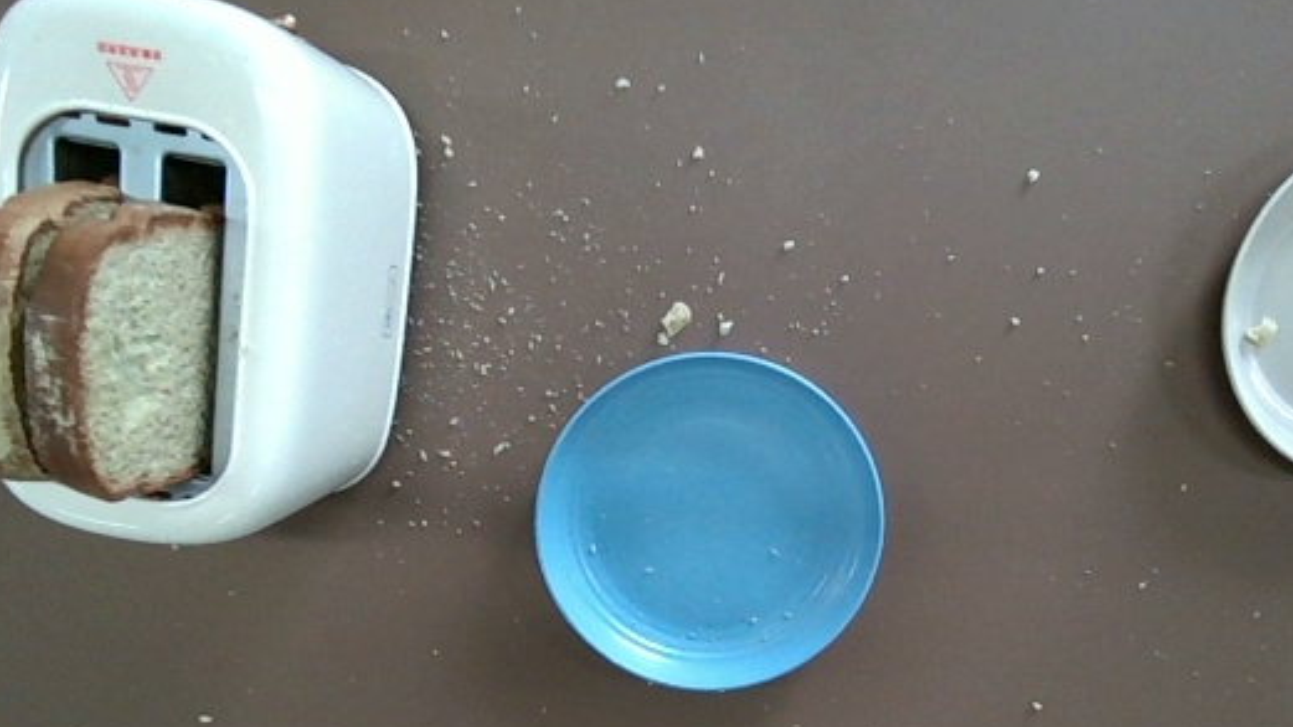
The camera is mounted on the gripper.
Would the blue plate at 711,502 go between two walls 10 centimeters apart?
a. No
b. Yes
a
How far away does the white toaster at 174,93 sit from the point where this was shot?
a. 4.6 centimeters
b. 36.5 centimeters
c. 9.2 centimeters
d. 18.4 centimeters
b
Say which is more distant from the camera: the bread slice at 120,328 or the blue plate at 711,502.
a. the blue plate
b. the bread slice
a
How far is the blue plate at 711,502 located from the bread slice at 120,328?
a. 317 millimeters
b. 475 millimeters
a
